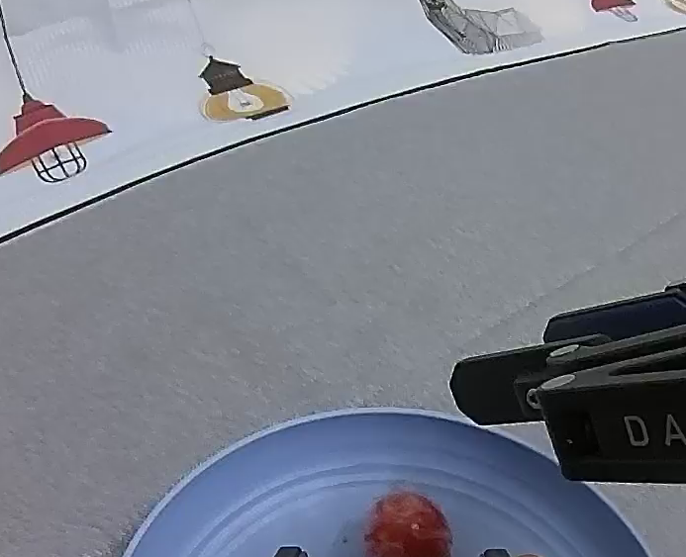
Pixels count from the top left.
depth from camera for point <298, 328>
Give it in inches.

Approx. 13.8 in

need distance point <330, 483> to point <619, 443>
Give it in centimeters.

Approx. 16.9 cm

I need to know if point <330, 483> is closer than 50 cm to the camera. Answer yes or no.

Yes

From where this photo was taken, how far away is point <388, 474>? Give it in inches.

Approx. 11.0 in

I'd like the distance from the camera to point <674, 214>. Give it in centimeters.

Approx. 46.1 cm

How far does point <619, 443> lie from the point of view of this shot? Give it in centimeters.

Approx. 12.2 cm

